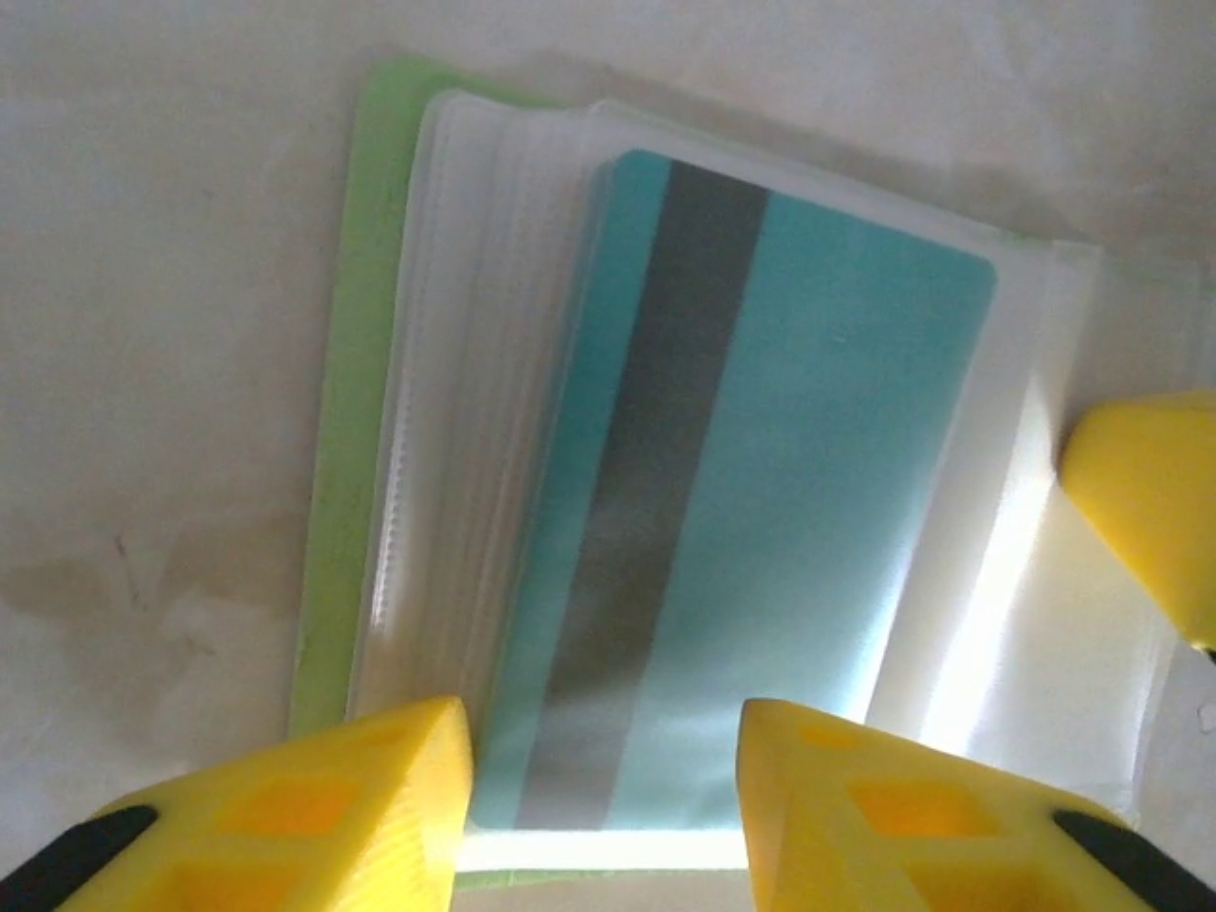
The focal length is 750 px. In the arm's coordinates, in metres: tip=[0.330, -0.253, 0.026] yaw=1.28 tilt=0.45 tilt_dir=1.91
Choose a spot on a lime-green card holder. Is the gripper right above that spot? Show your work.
Lime-green card holder: at (342, 475)
Where the gripper would land: (581, 705)
Offset right in the image ≈ -0.028 m
Offset up in the image ≈ 0.032 m
Image right, in the arm's axes = (cos(yaw), sin(yaw)) = (cos(1.28), sin(1.28)) = (0.287, 0.958)
Image up, in the arm's axes = (-sin(yaw), cos(yaw)) = (-0.958, 0.287)
Move = offset right × image right + offset up × image up = -0.028 × (0.287, 0.958) + 0.032 × (-0.958, 0.287) = (-0.039, -0.018) m
New position = tip + move = (0.330, -0.253) + (-0.039, -0.018) = (0.291, -0.271) m
Length of the move = √((-0.039)² + (-0.018)²) = 0.043 m
Lined up (within 0.02 m)? 0.043 ≥ 0.02, so no
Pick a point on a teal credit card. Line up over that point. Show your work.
Teal credit card: at (798, 475)
Where the gripper would land: (581, 705)
Offset right in the image ≈ 0.031 m
Offset up in the image ≈ 0.030 m
Image right, in the arm's axes = (cos(yaw), sin(yaw)) = (cos(1.28), sin(1.28)) = (0.287, 0.958)
Image up, in the arm's axes = (-sin(yaw), cos(yaw)) = (-0.958, 0.287)
Move = offset right × image right + offset up × image up = 0.031 × (0.287, 0.958) + 0.030 × (-0.958, 0.287) = (-0.020, 0.038) m
New position = tip + move = (0.330, -0.253) + (-0.020, 0.038) = (0.310, -0.215) m
Length of the move = √((-0.020)² + 0.038²) = 0.043 m
Lined up to begin with (within 0.02 m)? 0.043 ≥ 0.02, so no
